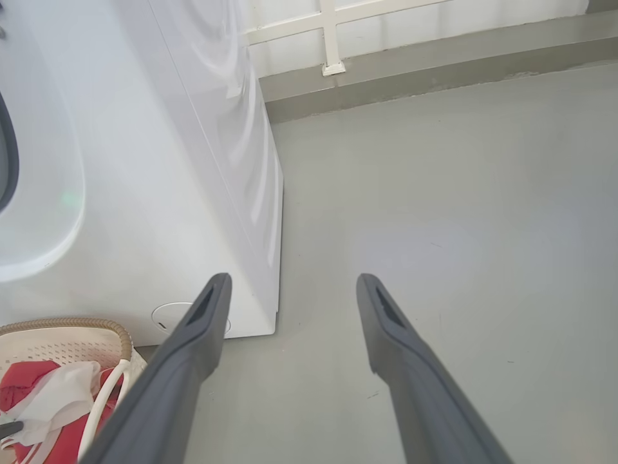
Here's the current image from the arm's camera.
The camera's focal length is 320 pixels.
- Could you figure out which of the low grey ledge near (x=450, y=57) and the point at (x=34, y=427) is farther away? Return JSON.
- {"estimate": "low grey ledge near (x=450, y=57)"}
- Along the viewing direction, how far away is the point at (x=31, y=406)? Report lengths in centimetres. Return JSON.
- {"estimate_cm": 32.0}
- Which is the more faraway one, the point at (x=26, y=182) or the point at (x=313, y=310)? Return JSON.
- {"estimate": "point at (x=313, y=310)"}
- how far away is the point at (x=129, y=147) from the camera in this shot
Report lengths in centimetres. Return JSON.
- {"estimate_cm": 23.0}
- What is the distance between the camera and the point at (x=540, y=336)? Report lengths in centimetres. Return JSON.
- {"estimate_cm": 40.9}
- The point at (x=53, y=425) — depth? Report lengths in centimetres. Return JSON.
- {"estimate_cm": 33.0}
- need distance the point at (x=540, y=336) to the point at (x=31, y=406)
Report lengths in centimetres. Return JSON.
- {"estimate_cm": 60.9}
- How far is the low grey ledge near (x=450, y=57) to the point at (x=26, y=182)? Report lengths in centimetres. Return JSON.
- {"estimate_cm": 101.1}
